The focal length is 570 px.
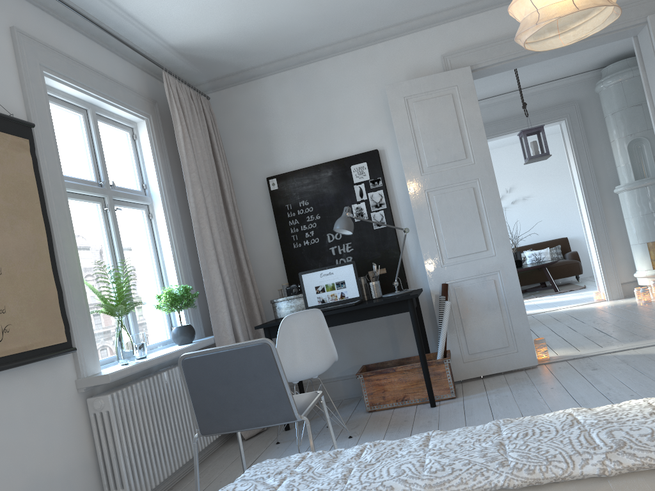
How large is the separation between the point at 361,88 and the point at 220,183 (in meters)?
1.37

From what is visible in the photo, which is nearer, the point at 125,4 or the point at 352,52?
the point at 125,4

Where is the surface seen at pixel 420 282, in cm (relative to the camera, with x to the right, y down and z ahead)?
(74, 21, 450)

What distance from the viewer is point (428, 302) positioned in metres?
4.48

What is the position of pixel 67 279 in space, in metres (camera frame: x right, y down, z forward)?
(-1.29, 0.11, 2.81)

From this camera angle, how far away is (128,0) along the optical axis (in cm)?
333

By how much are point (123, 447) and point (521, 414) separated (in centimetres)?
213

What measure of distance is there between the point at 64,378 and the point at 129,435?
43cm

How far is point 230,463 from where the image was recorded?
345cm

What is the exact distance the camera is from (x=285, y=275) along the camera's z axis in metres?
4.73

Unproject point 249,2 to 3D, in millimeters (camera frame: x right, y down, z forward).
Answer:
(-499, -1629, 3641)

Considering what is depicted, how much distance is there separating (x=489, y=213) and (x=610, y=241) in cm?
348

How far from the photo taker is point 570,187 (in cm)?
1083

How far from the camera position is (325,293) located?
168 inches

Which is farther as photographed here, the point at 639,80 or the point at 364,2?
the point at 639,80

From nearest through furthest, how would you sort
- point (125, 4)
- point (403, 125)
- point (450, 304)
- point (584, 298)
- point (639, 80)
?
point (125, 4) < point (450, 304) < point (403, 125) < point (639, 80) < point (584, 298)

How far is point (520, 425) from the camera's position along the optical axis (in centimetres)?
111

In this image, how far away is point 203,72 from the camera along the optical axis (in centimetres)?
458

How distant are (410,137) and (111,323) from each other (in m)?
2.53

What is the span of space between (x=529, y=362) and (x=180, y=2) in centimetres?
346

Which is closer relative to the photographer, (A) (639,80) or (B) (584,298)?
(A) (639,80)

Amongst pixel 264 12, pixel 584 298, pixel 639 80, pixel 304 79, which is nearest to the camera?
pixel 264 12

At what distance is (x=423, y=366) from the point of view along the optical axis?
3.77 metres
